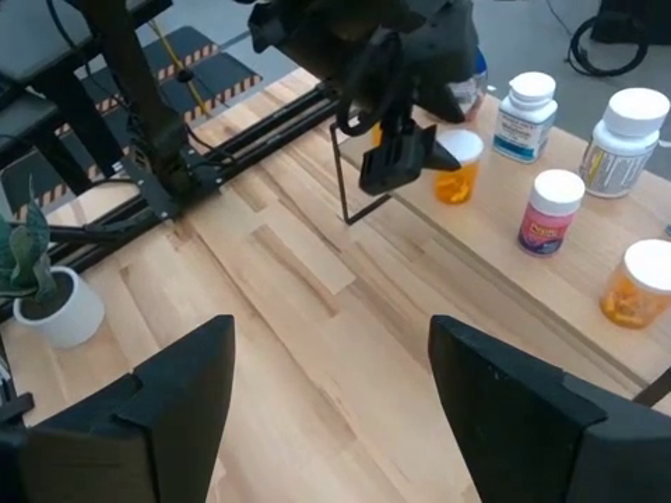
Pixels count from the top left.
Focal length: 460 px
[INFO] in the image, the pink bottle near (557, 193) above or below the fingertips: above
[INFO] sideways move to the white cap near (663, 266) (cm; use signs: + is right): +25.8
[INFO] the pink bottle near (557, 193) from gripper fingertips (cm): 33.8
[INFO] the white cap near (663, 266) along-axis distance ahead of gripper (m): 0.207
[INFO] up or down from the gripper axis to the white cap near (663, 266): down
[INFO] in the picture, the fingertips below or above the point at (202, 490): above
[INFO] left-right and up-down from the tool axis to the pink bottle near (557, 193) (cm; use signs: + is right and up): +20.5, -2.7
